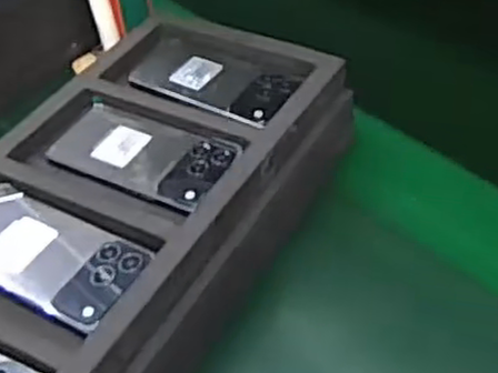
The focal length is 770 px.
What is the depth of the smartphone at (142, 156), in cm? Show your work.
Edges: (63, 131), (221, 179)
Physical size across the line of sight ≈ 13.2 cm
Apparent size = √((221 - 63)² + (179 - 131)²) = 165 px
Depth = focal length × physical size / apparent size = 770 × 13.2 / 165 = 61.6 cm
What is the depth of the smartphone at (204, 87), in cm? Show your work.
Edges: (142, 56), (285, 103)
Physical size across the line of sight ≈ 13.3 cm
Apparent size = √((285 - 142)² + (103 - 56)²) = 151 px
Depth = focal length × physical size / apparent size = 770 × 13.3 / 151 = 67.8 cm
